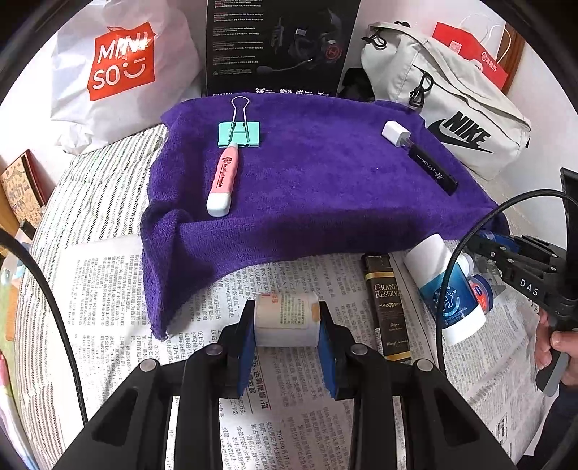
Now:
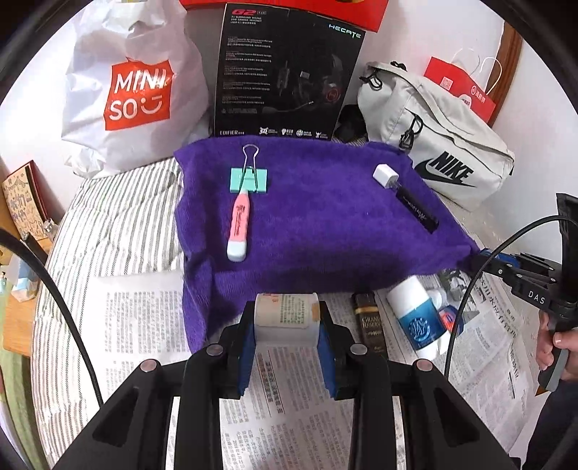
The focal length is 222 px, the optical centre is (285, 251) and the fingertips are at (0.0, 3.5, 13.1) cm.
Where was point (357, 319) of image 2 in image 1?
[368, 286]
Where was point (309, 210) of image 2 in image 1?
[309, 163]
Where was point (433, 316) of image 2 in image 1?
[463, 286]
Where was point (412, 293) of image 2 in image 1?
[435, 256]
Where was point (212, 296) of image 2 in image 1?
[175, 249]
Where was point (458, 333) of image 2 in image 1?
[487, 309]
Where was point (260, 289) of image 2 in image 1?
[245, 246]
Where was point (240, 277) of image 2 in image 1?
[220, 231]
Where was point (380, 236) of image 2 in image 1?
[393, 192]
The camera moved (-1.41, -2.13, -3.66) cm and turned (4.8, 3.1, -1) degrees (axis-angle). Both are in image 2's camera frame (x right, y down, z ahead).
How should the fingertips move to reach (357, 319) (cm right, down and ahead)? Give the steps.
Match in image 1: (368, 286)
Lens distortion: too large to triangulate
Depth ~ 17.5 cm
Right of the camera ~ 6.1 cm
Down from the camera ~ 5.7 cm
Offset = (right, down, depth) - fingertips = (6.1, 5.7, 17.5) - (0.0, 3.5, 13.1) = (6.1, 2.2, 4.4) cm
Would the fingertips close on that exact spot? no
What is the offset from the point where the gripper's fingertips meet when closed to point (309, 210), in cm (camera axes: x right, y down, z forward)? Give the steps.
Match in image 1: (309, 163)
Lens distortion: too large to triangulate
Depth ~ 24.5 cm
Right of the camera = (x - centre x) * depth / focal length = (309 - 285) * 24.5 / 222 = 2.6 cm
Down from the camera = (y - centre y) * depth / focal length = (210 - 251) * 24.5 / 222 = -4.5 cm
Offset = (right, down, depth) - fingertips = (2.6, -4.5, 24.5) - (0.0, 3.5, 13.1) = (2.6, -8.0, 11.4) cm
Would the fingertips close on that exact spot? no
